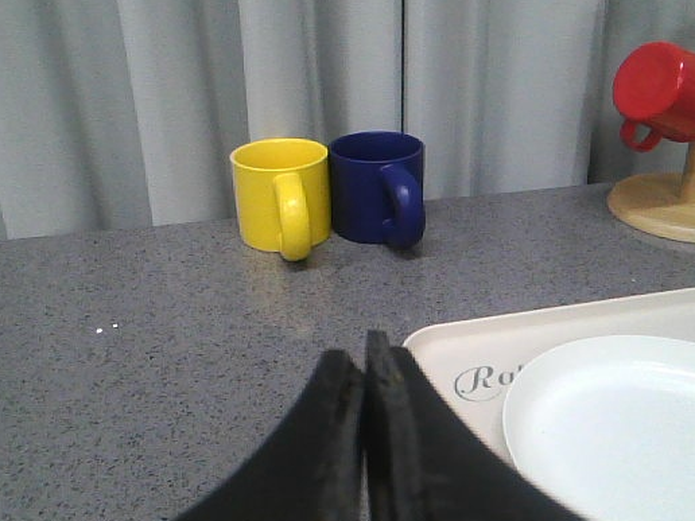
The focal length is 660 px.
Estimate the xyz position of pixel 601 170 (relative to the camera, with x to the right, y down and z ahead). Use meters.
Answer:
(0.281, -0.100, 0.725)

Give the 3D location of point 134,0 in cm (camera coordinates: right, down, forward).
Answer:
(-18.2, -22.2, 56.5)

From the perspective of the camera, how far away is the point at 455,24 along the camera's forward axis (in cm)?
62.0

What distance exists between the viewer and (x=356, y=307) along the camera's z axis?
0.511m

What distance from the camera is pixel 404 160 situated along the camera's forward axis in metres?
0.570

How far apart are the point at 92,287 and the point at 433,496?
21.13 inches

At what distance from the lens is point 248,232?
0.608 metres

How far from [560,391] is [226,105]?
419 mm

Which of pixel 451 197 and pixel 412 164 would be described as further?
pixel 451 197

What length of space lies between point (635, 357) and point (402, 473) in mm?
379

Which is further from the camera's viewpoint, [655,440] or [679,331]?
[679,331]

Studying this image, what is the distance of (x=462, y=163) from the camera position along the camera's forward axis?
694mm

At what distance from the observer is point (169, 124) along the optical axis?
621mm

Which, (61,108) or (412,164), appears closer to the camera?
(412,164)

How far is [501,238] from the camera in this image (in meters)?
0.602

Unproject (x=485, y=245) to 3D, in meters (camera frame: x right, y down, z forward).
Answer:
(0.125, -0.013, 0.593)

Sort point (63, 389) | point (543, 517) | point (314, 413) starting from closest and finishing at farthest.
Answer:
1. point (543, 517)
2. point (314, 413)
3. point (63, 389)

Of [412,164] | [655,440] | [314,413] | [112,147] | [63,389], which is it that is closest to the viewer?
[314,413]

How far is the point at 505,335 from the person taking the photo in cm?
46.6

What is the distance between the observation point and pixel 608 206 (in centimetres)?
64.2

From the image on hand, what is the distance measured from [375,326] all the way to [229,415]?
0.424 ft

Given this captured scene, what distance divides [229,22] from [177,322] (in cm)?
28.9

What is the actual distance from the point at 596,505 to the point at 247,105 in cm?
46.1
